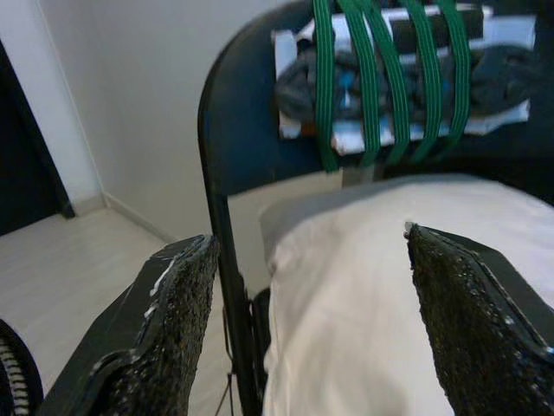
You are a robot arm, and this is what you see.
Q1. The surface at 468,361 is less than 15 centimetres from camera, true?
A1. yes

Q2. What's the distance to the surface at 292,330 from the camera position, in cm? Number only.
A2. 26.7

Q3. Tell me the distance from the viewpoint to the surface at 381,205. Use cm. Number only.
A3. 35.3

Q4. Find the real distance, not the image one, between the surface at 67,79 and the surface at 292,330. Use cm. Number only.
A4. 124.5

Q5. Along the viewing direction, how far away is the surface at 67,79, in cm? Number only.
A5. 114.9

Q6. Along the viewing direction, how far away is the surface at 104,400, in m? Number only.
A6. 0.055

